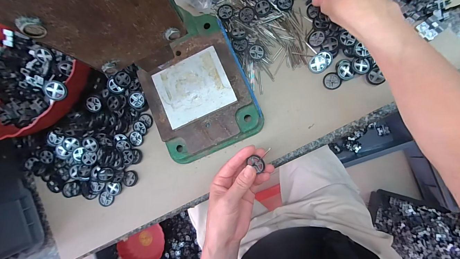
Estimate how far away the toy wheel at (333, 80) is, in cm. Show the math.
Endpoints: (322, 81), (342, 81)
Physical size ≈ 3.1 cm
Size in pixels = 342 − 322 = 20 px
Focal length ≈ 210 px
Distance = focal length × physical size ÷ size in pixels = 210 × 3.1 ÷ 20 = 32.5 cm
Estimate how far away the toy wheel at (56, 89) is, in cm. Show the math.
Endpoints: (43, 90), (67, 90)
Physical size ≈ 3.5 cm
Size in pixels = 67 − 43 = 24 px
Distance = focal length × physical size ÷ size in pixels = 210 × 3.5 ÷ 24 = 30.6 cm
